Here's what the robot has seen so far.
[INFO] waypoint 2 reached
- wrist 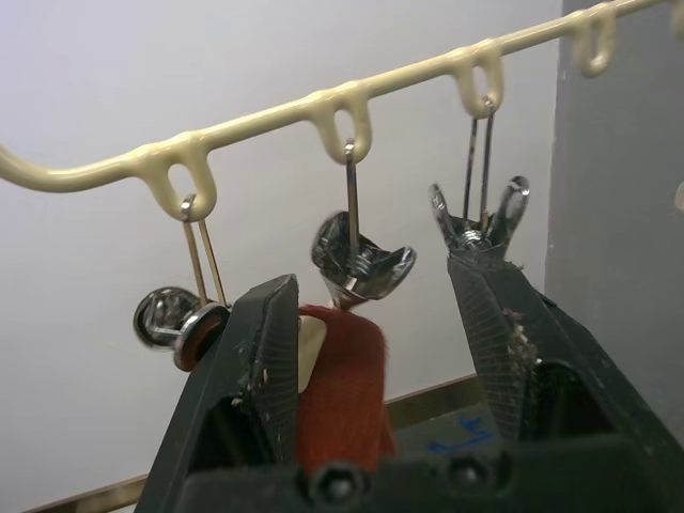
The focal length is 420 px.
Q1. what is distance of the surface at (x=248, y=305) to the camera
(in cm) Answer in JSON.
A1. {"estimate_cm": 8.4}

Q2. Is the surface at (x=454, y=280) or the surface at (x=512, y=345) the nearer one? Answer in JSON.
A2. {"estimate": "surface at (x=512, y=345)"}

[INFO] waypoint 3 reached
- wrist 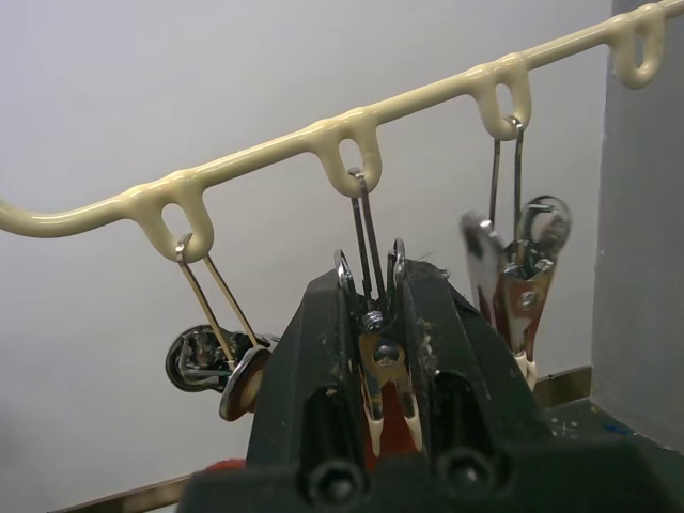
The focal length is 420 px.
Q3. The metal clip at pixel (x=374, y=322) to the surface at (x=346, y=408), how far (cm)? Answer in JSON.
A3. {"estimate_cm": 3.7}

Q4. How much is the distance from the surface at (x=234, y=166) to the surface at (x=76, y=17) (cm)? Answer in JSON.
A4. {"estimate_cm": 67.3}

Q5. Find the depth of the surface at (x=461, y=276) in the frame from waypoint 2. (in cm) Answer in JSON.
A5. {"estimate_cm": 10.0}

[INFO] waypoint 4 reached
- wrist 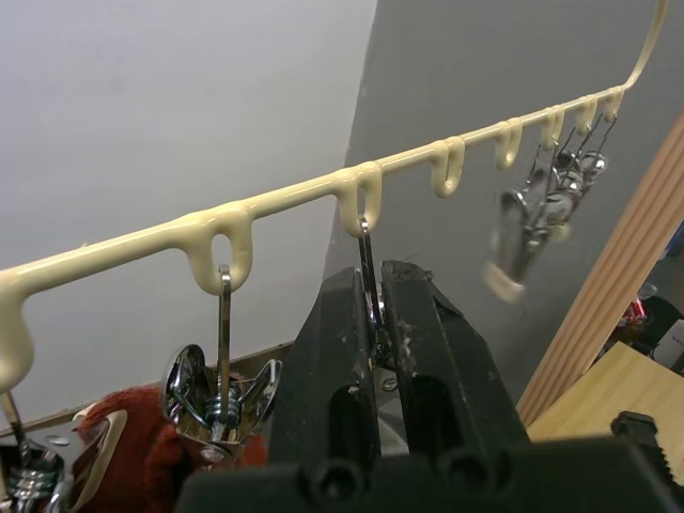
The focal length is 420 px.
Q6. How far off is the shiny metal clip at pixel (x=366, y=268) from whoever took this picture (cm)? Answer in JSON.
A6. {"estimate_cm": 10.9}

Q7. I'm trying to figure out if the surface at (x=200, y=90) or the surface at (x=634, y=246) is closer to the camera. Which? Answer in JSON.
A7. {"estimate": "surface at (x=634, y=246)"}

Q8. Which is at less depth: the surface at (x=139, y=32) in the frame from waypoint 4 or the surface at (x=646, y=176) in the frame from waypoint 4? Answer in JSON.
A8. {"estimate": "surface at (x=646, y=176) in the frame from waypoint 4"}

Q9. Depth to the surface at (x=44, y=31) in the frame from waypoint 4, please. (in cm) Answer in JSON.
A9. {"estimate_cm": 53.2}

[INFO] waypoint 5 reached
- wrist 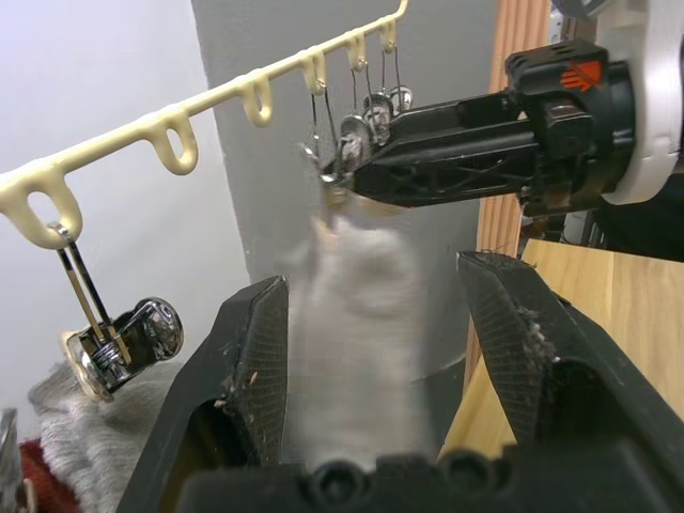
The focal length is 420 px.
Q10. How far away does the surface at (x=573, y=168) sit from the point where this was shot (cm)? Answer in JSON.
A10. {"estimate_cm": 14.5}

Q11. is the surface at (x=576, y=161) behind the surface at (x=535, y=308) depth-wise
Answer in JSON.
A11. {"estimate": true}

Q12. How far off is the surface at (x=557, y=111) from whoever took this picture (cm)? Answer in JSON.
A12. {"estimate_cm": 13.7}

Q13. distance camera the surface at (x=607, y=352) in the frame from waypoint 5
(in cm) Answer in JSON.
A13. {"estimate_cm": 6.6}

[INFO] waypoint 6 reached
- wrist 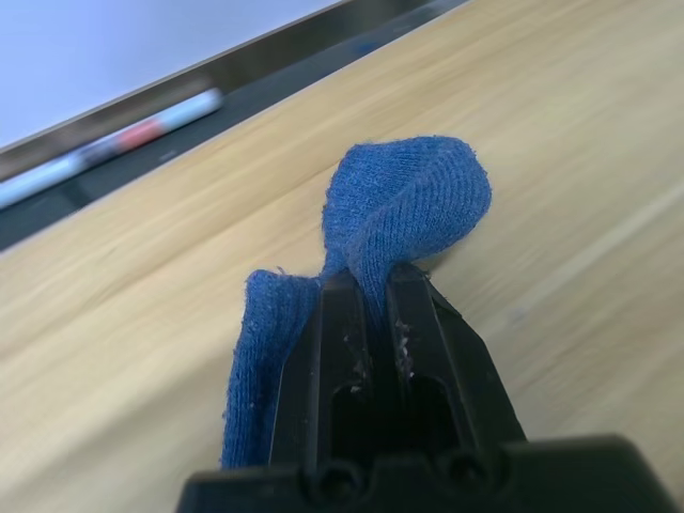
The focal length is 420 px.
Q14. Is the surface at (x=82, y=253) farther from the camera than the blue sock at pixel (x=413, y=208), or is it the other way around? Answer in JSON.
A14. {"estimate": "surface at (x=82, y=253)"}

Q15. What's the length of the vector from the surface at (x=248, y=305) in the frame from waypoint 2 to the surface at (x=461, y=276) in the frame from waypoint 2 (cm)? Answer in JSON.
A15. {"estimate_cm": 4.9}

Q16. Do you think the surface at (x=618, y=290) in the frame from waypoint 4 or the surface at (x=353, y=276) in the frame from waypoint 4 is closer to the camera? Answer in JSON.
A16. {"estimate": "surface at (x=353, y=276) in the frame from waypoint 4"}

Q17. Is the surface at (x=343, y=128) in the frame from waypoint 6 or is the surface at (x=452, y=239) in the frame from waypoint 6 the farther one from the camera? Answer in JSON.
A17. {"estimate": "surface at (x=343, y=128) in the frame from waypoint 6"}

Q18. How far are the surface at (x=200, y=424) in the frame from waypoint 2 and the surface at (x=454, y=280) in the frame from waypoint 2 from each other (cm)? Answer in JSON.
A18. {"estimate_cm": 7.2}

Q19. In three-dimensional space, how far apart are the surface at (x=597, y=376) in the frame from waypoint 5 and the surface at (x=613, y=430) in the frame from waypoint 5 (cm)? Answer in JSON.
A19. {"estimate_cm": 0.8}

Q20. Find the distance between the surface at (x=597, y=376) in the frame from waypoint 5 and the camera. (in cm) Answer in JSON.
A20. {"estimate_cm": 6.3}

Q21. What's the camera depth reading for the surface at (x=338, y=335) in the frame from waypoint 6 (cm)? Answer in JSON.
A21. {"estimate_cm": 7.4}

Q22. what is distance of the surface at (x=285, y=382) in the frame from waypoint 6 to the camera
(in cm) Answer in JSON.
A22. {"estimate_cm": 7.0}

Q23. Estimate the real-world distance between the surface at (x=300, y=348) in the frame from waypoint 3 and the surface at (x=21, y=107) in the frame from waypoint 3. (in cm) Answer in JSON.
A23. {"estimate_cm": 77.2}

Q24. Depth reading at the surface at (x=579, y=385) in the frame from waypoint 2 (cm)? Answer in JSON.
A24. {"estimate_cm": 6.3}

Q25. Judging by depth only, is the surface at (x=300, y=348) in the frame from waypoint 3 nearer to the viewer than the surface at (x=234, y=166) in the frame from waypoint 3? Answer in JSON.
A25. {"estimate": true}

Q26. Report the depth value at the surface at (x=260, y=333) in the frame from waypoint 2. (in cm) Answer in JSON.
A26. {"estimate_cm": 7.5}

